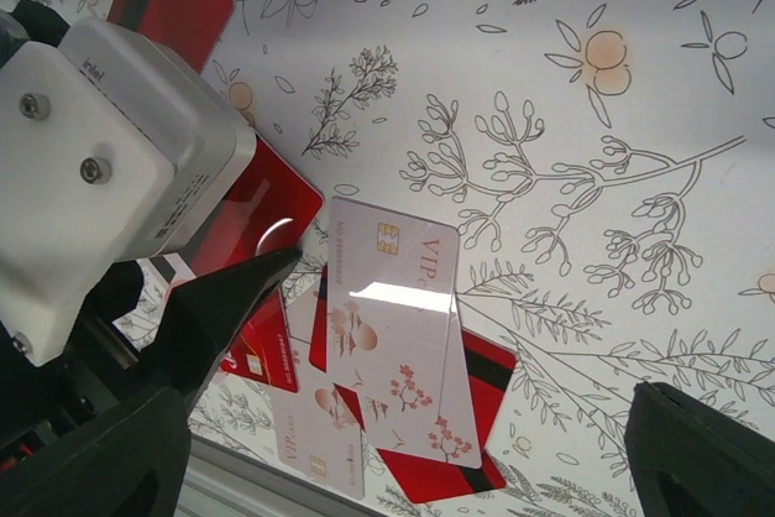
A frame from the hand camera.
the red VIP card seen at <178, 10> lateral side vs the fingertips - left
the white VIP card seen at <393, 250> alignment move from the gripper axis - left 0.8 cm, down 2.3 cm
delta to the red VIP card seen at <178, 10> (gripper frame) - left 9.6 cm, up 5.8 cm, forward 15.5 cm
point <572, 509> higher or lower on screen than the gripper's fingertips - lower
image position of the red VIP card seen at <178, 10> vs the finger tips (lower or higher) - higher
